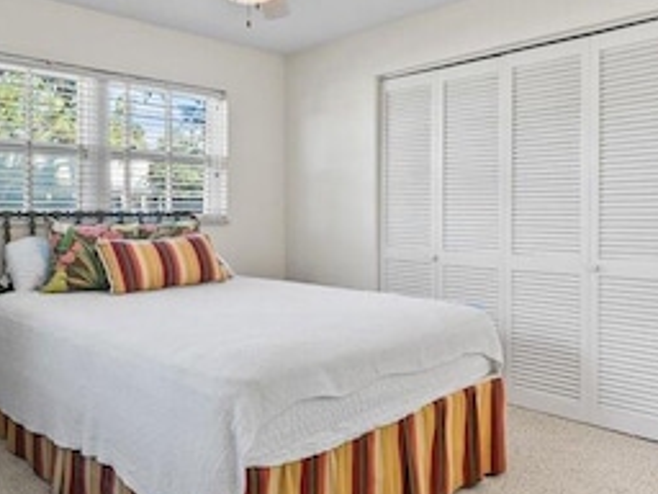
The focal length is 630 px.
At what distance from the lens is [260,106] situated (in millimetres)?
5091

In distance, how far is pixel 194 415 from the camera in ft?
6.28

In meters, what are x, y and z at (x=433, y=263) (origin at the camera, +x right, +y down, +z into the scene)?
(0.68, 0.10, 4.37)

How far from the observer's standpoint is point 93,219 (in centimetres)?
406

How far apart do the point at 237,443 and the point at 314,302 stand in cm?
135

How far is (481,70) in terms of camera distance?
405 cm

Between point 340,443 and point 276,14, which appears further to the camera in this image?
point 276,14

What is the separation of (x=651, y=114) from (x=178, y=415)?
9.19ft

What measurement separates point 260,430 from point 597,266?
2377mm

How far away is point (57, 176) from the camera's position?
3921mm

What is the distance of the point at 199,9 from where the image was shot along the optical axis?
4.00 m

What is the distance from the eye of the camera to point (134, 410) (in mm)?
2119

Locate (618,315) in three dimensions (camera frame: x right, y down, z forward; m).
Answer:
(1.52, 0.35, 3.54)

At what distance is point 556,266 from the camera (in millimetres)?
3758

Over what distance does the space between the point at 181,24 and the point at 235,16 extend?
1.42 feet

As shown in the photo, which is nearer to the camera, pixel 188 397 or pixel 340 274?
pixel 188 397

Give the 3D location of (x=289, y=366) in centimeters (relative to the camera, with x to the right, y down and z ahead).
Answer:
(-14, 38, 206)

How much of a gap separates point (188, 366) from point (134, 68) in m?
2.89

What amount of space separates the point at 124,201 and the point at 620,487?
3.28 m

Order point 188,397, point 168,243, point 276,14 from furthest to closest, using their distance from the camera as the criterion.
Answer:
point 168,243 → point 276,14 → point 188,397

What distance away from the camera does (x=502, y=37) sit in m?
3.87

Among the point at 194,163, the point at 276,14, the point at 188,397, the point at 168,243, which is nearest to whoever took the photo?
the point at 188,397

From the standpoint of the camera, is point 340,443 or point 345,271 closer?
point 340,443
